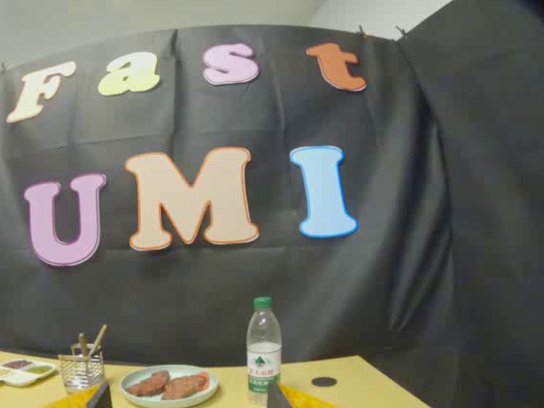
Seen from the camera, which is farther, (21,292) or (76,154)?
(76,154)

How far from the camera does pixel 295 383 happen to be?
1.882 feet

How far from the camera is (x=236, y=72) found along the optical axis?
1066 mm

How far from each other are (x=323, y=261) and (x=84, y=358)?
0.680m

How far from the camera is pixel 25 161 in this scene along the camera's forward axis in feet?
2.906

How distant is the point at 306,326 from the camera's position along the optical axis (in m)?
0.819

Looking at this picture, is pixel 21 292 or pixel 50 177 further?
pixel 50 177

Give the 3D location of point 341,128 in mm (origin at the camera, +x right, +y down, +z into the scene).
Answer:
(240, -293, 1023)

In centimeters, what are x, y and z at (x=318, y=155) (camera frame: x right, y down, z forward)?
(15.0, -17.5, 98.1)

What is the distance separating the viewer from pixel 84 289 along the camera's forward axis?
2.593ft

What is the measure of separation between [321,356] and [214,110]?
924mm

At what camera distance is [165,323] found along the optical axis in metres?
0.797

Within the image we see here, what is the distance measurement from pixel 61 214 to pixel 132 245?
0.937 feet

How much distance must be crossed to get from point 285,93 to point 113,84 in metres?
0.625

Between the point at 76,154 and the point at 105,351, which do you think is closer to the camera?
the point at 105,351

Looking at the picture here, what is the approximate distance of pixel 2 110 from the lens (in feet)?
3.073

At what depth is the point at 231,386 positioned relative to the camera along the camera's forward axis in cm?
56.4

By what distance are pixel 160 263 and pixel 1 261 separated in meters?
0.579

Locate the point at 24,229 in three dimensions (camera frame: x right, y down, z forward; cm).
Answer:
(-80.7, 5.6, 81.5)

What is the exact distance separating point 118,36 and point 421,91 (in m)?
1.251

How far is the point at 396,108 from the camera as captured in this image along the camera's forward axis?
40.83 inches
